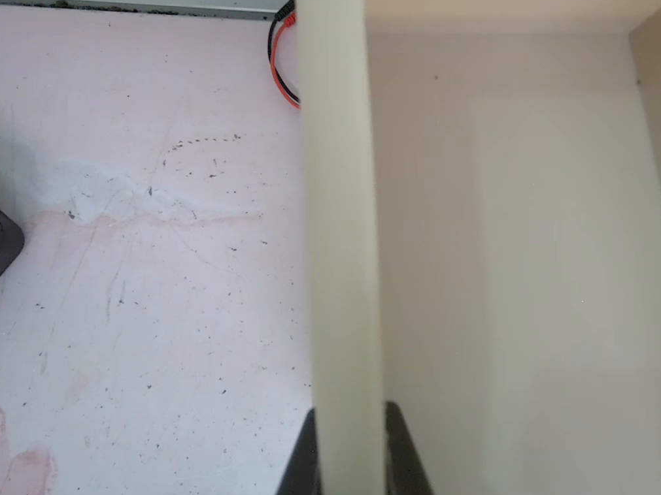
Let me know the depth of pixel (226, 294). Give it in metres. 0.332 metres.
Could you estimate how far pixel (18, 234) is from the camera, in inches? I'd estimate 12.6 inches.
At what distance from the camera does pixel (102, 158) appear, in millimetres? The depth is 336 millimetres.
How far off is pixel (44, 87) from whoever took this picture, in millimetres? Pixel (44, 87) sits about 338 millimetres away.
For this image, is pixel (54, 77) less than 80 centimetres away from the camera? Yes.
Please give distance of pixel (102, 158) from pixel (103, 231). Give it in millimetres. Roughly 52 millimetres in a straight line.
